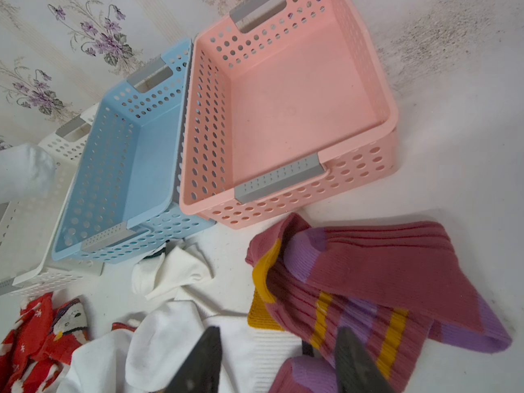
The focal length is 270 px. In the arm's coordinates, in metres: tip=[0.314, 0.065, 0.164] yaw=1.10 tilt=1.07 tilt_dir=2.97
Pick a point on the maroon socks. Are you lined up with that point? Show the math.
Maroon socks: at (388, 274)
Spot straight below the gripper: (369, 352)
Error right in the image ≈ 0.028 m
Error up in the image ≈ 0.047 m
Image right, in the arm's axes = (cos(yaw), sin(yaw)) = (cos(1.10), sin(1.10)) = (0.454, 0.891)
Image up, in the arm's axes = (-sin(yaw), cos(yaw)) = (-0.891, 0.454)
Move = error right · image right + error up · image up = 0.028 · (0.454, 0.891) + 0.047 · (-0.891, 0.454) = (-0.029, 0.046) m
New position = tip + move = (0.314, 0.065) + (-0.029, 0.046) = (0.285, 0.111) m
Distance to move = √((-0.029)² + 0.046²) = 0.054 m
Lined up (within 0.02 m)? 0.054 ≥ 0.02, so no
